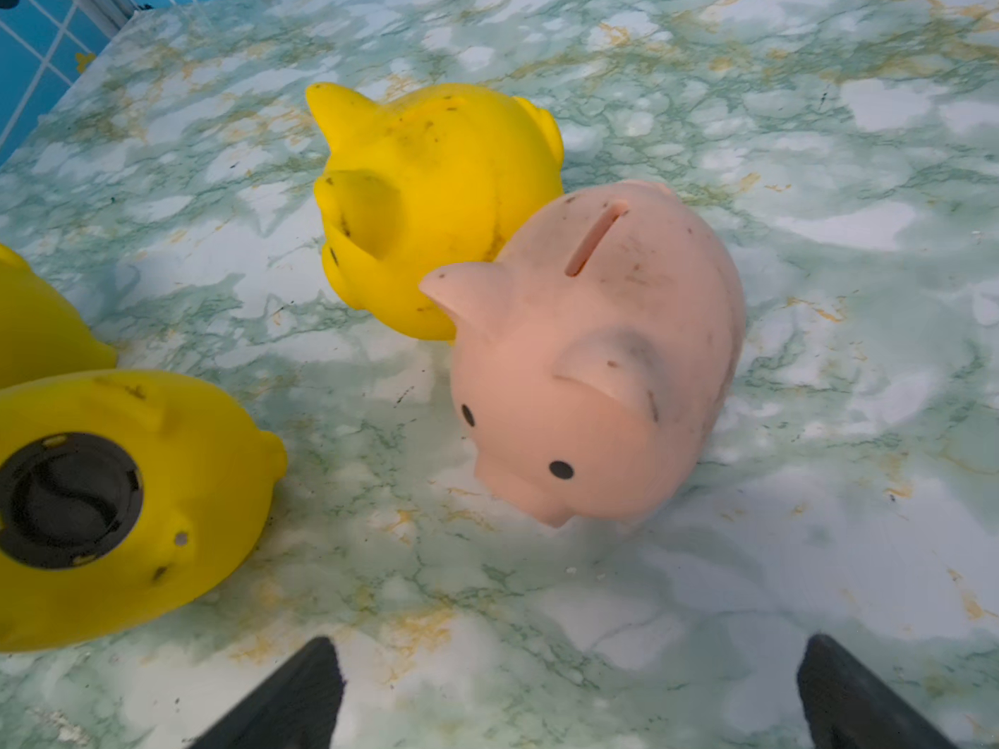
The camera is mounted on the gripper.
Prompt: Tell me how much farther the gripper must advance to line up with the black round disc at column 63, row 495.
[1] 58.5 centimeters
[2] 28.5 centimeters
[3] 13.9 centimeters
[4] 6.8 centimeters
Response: [4] 6.8 centimeters

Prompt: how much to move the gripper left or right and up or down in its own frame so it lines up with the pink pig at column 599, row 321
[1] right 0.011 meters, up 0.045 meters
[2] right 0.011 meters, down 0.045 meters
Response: [1] right 0.011 meters, up 0.045 meters

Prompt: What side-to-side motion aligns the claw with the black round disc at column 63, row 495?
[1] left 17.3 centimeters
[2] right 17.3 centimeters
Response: [1] left 17.3 centimeters

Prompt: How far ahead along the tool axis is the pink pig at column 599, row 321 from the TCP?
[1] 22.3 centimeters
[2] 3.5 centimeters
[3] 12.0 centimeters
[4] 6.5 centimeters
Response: [4] 6.5 centimeters

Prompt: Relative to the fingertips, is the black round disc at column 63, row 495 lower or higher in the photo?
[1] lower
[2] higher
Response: [2] higher

